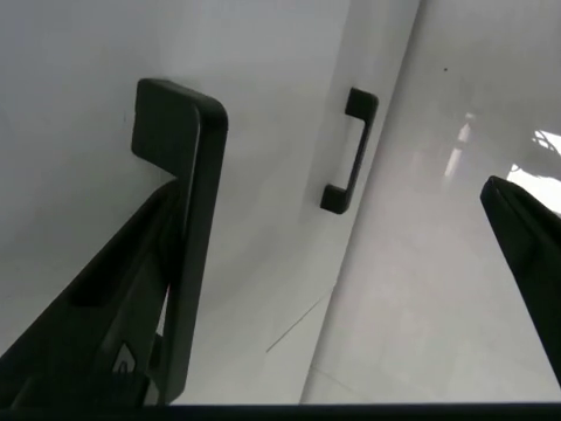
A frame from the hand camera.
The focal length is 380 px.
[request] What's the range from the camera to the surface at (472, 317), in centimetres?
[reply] 47.6
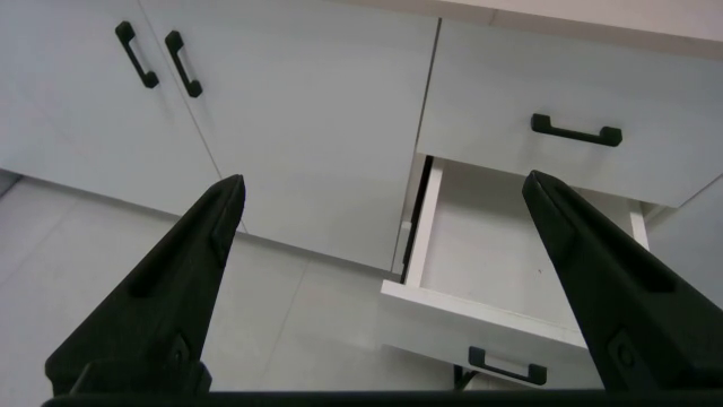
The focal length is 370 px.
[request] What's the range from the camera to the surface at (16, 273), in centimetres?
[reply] 99.2
